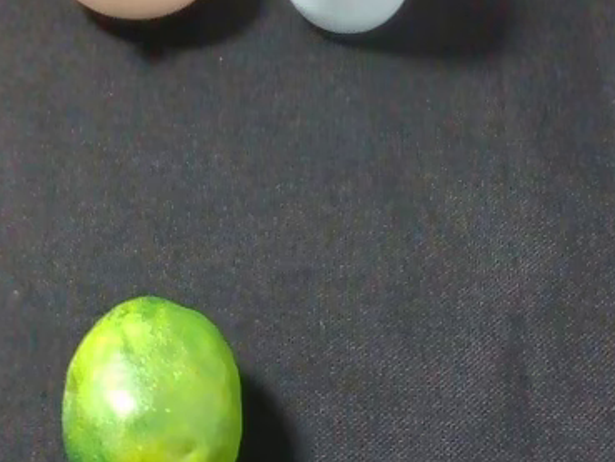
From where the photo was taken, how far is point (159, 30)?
21.02 inches

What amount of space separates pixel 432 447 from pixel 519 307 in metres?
0.078

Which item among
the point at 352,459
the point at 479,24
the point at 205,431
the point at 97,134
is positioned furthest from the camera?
the point at 479,24

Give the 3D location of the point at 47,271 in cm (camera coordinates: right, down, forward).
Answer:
(-11.1, 1.7, 44.3)

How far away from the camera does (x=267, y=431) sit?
39.7cm

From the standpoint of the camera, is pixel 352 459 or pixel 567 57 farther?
pixel 567 57

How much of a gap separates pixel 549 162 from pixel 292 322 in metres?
0.151

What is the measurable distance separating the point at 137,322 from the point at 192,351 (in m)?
0.023

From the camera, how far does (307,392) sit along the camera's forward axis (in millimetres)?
408

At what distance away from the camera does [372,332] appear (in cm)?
42.4

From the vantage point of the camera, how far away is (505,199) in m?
0.468

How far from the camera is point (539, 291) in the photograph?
437 millimetres

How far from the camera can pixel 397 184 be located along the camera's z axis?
474 millimetres

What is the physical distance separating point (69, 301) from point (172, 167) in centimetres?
8.3

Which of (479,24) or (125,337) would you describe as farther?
(479,24)

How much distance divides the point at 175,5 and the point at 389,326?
0.679 ft

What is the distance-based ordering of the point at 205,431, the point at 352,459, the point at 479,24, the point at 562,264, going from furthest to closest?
the point at 479,24 → the point at 562,264 → the point at 352,459 → the point at 205,431

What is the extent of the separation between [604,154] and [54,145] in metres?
0.260

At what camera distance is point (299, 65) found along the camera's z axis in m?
0.520

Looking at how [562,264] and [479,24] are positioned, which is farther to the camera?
[479,24]

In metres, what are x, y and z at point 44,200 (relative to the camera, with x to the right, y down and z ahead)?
(-0.118, -0.013, 0.466)

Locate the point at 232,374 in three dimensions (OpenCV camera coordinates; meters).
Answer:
(-0.027, 0.051, 0.364)

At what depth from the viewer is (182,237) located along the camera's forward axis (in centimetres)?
45.5
